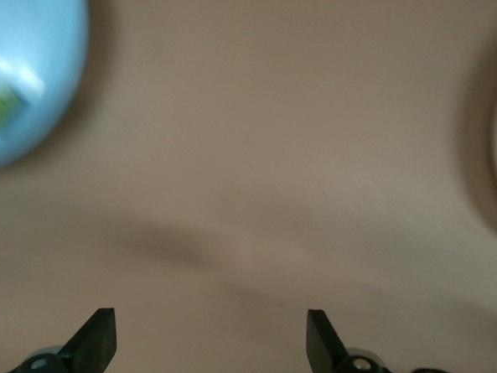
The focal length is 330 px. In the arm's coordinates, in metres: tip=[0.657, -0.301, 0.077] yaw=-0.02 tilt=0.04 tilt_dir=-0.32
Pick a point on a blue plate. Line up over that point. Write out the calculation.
Blue plate: pixel (23, 46)
Where the gripper would land: (214, 276)
Error right in the picture ≈ -0.123 m
Error up in the picture ≈ 0.166 m
Picture right, in the arm's axes = (cos(yaw), sin(yaw)) = (cos(-0.02), sin(-0.02)) = (1.000, -0.020)
Picture up, in the arm's axes = (-sin(yaw), cos(yaw)) = (0.020, 1.000)
Move = error right × picture right + error up × picture up = -0.123 × (1.000, -0.020) + 0.166 × (0.020, 1.000) = (-0.120, 0.168) m
Goal = tip + move = (0.657, -0.301) + (-0.120, 0.168) = (0.537, -0.133) m
Distance to move = √((-0.120)² + 0.168²) = 0.206 m
Lined up already (within 0.02 m)? 0.206 ≥ 0.02, so no
